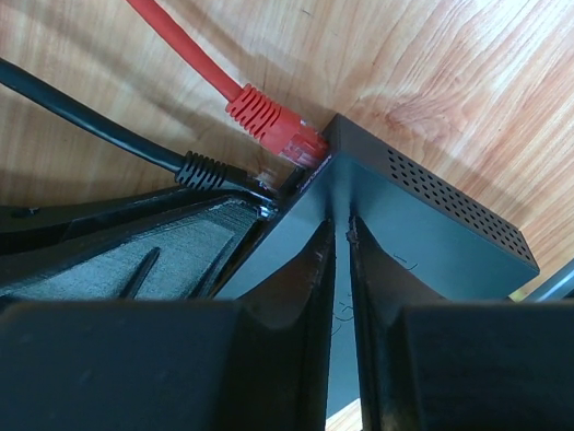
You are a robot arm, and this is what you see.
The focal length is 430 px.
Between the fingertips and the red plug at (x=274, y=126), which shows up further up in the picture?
The red plug at (x=274, y=126) is further up in the picture.
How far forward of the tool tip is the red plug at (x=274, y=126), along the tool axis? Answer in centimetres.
1.8 cm ahead.
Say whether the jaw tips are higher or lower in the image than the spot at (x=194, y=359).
In the image, the jaw tips appear higher than the spot at (x=194, y=359).
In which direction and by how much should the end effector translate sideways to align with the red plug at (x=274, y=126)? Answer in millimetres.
Best guess: 21 mm to the left.
